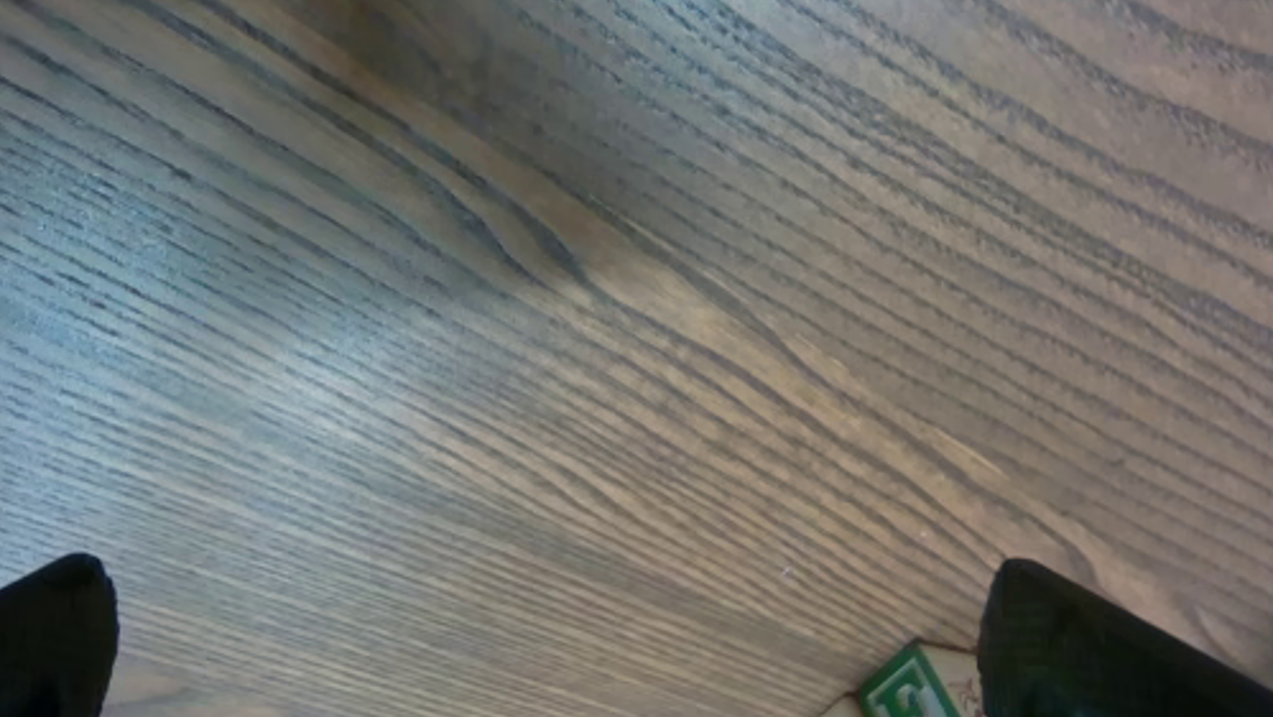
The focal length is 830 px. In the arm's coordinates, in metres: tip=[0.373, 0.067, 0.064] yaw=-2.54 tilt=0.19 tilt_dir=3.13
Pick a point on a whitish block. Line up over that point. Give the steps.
Whitish block: at (922, 692)
Going straight down, the gripper lands at: (472, 286)
Gap right in the image ≈ 0.125 m
Gap up in the image ≈ -0.141 m
Image right, in the arm's axes = (cos(yaw), sin(yaw)) = (cos(-2.54), sin(-2.54)) = (-0.824, -0.566)
Image up, in the arm's axes = (-sin(yaw), cos(yaw)) = (0.566, -0.824)
Move = gap right · image right + gap up · image up = 0.125 · (-0.824, -0.566) + (-0.141) · (0.566, -0.824) = (-0.183, 0.045) m
Target = tip + move = (0.373, 0.067) + (-0.183, 0.045) = (0.190, 0.112) m
Distance to move = √((-0.183)² + 0.045²) = 0.188 m
Lined up before moving (within 0.02 m)? 0.188 ≥ 0.02, so no
